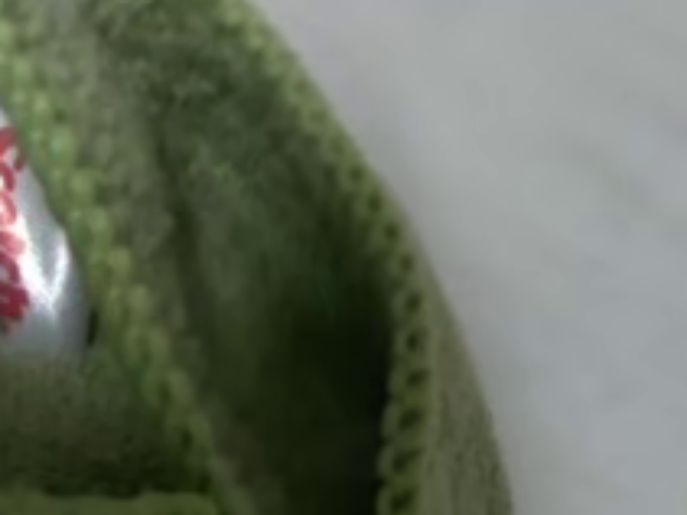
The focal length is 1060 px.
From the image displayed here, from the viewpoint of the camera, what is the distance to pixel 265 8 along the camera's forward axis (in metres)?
0.27

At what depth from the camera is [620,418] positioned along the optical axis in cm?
30.5

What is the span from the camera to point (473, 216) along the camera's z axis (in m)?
0.28

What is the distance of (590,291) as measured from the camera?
0.28 metres

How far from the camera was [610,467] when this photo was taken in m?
0.32

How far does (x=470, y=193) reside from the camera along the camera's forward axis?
0.28 meters

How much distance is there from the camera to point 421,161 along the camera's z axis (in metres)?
0.28

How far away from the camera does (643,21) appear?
23.4 cm

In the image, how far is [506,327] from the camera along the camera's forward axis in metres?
0.30
